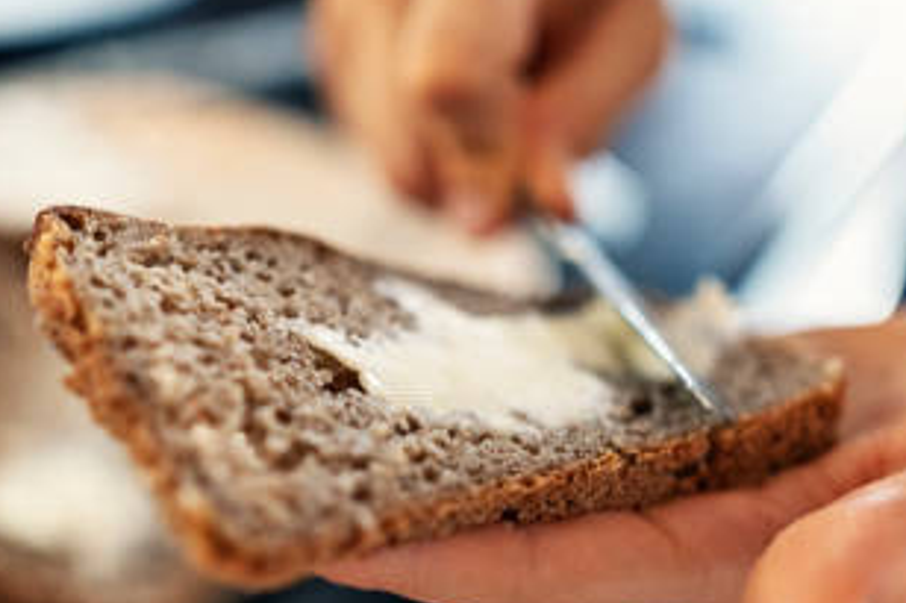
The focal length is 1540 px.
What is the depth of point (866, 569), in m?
0.231
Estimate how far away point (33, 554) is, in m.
0.368
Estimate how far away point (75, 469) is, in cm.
39.4
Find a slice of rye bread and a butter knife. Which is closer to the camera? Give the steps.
Slice of rye bread: at (336, 442), depth ≈ 24.5 cm
Butter knife: at (622, 301), depth ≈ 31.7 cm
Depths: 24.5 < 31.7
Closer to the camera: slice of rye bread
